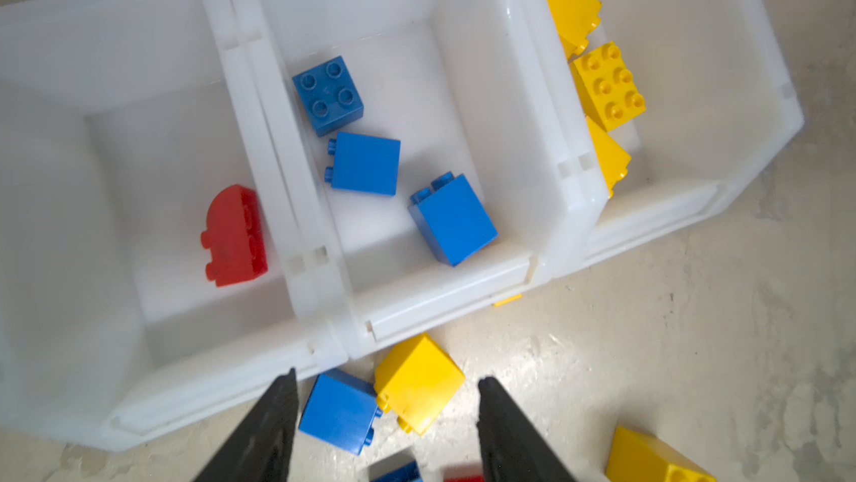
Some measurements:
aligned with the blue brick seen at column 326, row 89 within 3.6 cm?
no

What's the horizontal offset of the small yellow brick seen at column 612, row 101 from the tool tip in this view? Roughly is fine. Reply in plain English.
15 cm right, roughly.

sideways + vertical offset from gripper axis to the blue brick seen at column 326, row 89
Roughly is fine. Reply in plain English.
In the gripper's frame, pointing the fingers straight at the blue brick seen at column 326, row 89 calls for a shift of 3 cm left and 6 cm up.

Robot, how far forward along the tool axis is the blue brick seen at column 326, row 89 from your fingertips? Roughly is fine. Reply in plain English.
14 cm forward.

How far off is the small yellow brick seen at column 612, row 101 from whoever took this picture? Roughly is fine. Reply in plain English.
The camera is 22 cm from the small yellow brick seen at column 612, row 101.

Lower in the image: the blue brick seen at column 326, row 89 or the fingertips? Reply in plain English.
In the image, the fingertips appear lower than the blue brick seen at column 326, row 89.

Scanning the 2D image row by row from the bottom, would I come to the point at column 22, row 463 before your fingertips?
Yes.

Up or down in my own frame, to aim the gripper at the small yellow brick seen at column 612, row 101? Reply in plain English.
In the gripper's own frame, the vertical direction toward the small yellow brick seen at column 612, row 101 is up.

